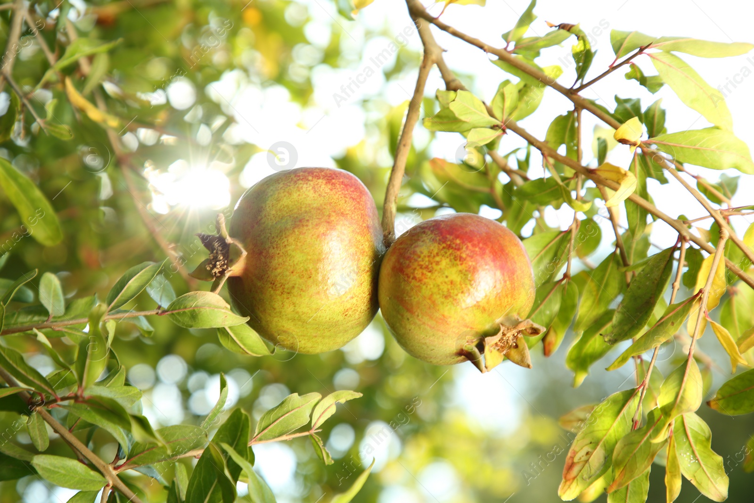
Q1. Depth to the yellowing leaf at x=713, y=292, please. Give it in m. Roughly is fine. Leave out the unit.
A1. 0.32

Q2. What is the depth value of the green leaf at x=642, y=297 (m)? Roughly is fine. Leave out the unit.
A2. 0.35

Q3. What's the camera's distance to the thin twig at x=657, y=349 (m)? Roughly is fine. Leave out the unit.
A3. 0.33

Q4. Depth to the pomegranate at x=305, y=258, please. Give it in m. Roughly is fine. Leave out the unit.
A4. 0.35

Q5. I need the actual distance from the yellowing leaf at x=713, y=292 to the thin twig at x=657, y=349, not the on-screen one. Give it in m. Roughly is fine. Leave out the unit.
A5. 0.03

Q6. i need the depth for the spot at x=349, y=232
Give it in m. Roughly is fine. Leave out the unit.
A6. 0.36

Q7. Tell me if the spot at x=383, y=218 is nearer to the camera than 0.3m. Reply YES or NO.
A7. NO

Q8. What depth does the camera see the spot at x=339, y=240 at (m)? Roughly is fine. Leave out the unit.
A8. 0.35

